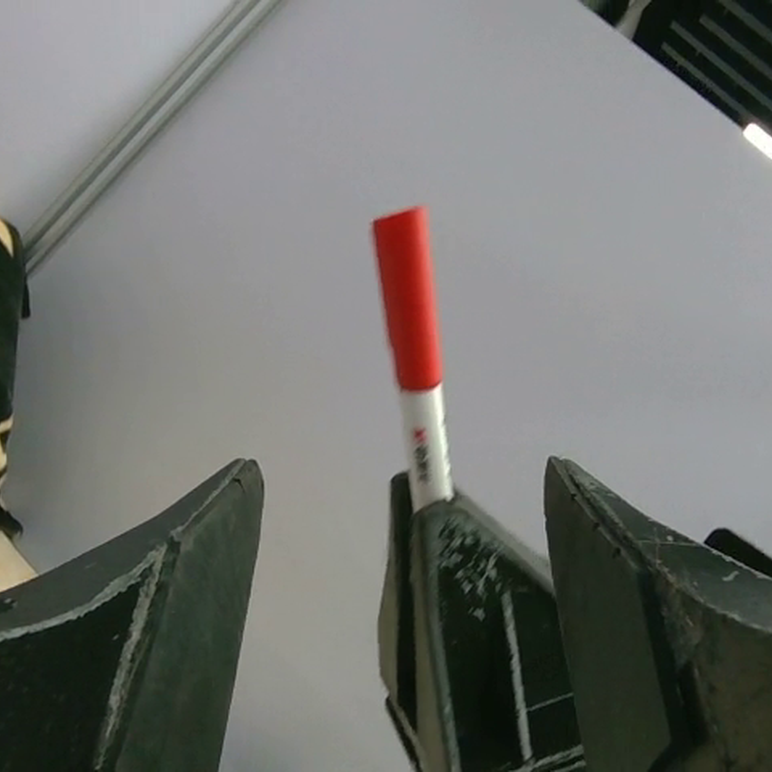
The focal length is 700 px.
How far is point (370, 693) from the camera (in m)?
0.813
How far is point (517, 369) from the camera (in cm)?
80.5
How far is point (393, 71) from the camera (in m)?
0.846
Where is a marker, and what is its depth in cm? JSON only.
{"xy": [402, 229], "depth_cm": 14.7}
